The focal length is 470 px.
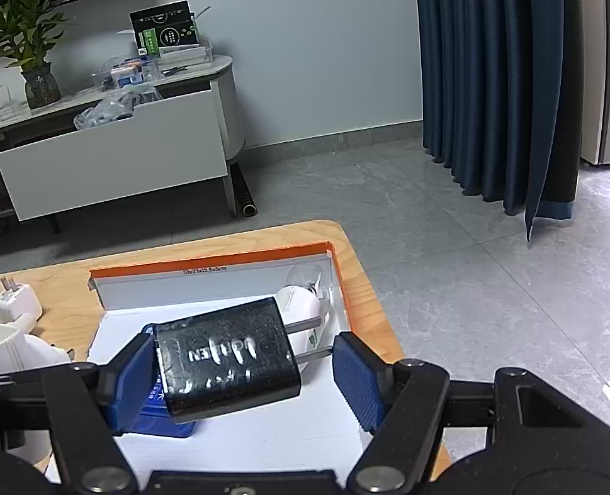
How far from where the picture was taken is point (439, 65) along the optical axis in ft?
4.586

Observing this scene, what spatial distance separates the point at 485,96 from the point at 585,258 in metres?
0.518

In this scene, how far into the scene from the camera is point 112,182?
114.0 cm

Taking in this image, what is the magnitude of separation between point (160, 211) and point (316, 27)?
82.6cm

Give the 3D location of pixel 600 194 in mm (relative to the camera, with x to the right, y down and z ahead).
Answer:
(966, -158, 1294)

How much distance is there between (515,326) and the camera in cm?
89.1

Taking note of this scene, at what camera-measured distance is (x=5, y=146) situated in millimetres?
1103

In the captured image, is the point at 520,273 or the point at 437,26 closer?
the point at 520,273

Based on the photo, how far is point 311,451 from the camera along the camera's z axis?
28.7cm

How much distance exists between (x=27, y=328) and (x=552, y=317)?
945 mm

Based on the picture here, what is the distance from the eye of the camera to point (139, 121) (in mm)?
1075

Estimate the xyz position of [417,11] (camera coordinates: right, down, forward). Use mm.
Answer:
(399, -780, 1399)

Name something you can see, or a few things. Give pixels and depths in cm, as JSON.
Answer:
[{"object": "black plug adapter", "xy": [223, 369], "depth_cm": 13.0}]

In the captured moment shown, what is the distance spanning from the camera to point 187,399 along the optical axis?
0.124m

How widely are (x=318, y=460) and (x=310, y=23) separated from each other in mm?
1498

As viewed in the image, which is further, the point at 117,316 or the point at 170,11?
the point at 170,11

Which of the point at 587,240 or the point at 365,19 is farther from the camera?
the point at 365,19

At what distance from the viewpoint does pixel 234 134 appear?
1304mm
